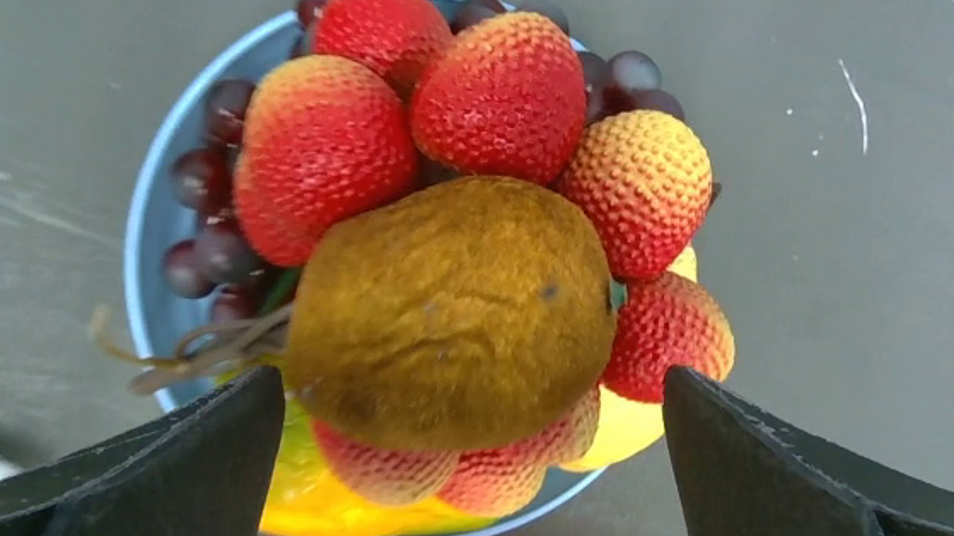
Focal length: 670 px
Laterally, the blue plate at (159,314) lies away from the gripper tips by 0.109 m left.
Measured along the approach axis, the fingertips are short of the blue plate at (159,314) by 0.061 m.
